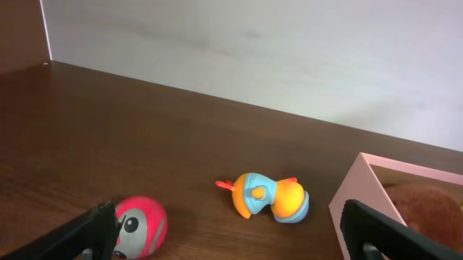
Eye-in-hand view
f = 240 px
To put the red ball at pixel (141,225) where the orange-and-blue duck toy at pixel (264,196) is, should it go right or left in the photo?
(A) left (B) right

(B) right

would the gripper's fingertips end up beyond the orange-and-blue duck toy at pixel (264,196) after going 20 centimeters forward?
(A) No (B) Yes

(B) Yes

